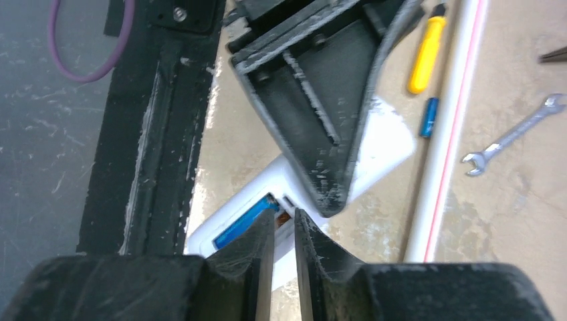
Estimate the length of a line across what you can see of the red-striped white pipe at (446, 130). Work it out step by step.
Real size ≈ 2.4 cm
Edges: (434, 128), (459, 133)
Apparent size = √((459 - 434)² + (133 - 128)²) = 25 px
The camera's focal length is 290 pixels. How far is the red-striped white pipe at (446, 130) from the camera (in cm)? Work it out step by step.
Distance from the camera = focal length · real size / apparent size = 290 · 2.4 / 25 = 27.8 cm
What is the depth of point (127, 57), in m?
0.312
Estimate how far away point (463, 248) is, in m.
0.303
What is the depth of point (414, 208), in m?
0.296
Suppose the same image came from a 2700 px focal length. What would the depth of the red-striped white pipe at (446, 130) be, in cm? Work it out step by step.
Distance from the camera = focal length · real size / apparent size = 2700 · 2.4 / 25 = 259.2 cm
